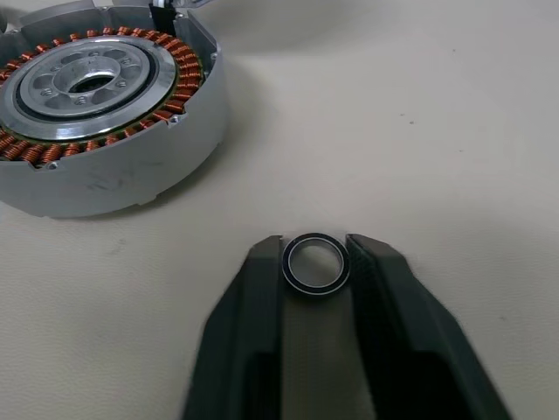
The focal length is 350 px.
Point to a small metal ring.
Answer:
[315, 262]

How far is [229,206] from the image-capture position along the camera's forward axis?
0.111m

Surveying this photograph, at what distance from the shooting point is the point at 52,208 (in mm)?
102

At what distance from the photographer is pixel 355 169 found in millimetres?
118

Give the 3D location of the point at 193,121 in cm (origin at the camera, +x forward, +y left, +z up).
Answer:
(10.6, 2.6, 2.7)

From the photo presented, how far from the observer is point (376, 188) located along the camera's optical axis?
0.113 meters

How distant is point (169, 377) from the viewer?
0.083 metres

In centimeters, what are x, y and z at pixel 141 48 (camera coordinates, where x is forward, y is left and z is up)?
(12.6, 5.0, 6.0)

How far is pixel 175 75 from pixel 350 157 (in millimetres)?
67

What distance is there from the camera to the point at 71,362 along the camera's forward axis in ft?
0.279

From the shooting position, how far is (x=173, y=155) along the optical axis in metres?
0.105

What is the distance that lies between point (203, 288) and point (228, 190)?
0.113 ft

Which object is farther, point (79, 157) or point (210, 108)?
point (210, 108)

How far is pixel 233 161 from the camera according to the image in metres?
0.122

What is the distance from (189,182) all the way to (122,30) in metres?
0.072

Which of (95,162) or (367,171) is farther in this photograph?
(367,171)

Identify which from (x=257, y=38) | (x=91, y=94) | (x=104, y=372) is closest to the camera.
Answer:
(x=104, y=372)

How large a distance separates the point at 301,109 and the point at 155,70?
55 millimetres
